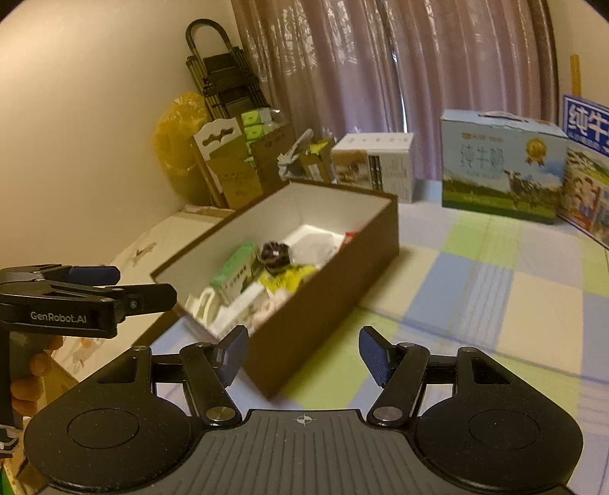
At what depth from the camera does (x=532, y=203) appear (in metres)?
0.439

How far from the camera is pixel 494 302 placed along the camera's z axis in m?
0.359

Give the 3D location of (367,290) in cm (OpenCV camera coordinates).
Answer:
(10.1, 4.4, 44.2)

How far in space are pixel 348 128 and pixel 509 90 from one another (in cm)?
98.9

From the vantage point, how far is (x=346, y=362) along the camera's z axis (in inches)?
13.94

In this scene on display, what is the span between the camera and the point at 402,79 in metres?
1.185

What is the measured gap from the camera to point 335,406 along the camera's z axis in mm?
308

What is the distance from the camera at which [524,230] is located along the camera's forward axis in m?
0.452

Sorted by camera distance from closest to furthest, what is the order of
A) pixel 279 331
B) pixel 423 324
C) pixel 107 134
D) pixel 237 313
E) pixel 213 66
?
1. pixel 279 331
2. pixel 423 324
3. pixel 237 313
4. pixel 107 134
5. pixel 213 66

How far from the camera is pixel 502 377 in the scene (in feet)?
0.209

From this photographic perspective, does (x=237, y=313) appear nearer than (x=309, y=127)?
Yes

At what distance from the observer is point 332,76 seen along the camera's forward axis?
1418 mm

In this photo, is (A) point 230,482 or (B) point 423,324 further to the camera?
(B) point 423,324

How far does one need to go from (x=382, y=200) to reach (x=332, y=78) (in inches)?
54.66

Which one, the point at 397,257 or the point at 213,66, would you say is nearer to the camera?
the point at 397,257

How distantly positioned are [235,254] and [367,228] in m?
0.244

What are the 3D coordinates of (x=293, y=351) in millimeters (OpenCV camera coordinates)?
(-13, 108, 337)

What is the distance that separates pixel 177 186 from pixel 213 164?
1.723ft

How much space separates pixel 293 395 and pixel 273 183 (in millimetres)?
1131

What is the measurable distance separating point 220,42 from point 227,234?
6.193 ft

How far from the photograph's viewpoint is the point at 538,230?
43.9 centimetres

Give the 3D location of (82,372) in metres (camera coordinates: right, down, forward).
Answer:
(-0.832, 0.415, 0.773)

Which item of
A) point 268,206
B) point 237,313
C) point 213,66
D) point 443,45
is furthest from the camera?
point 213,66
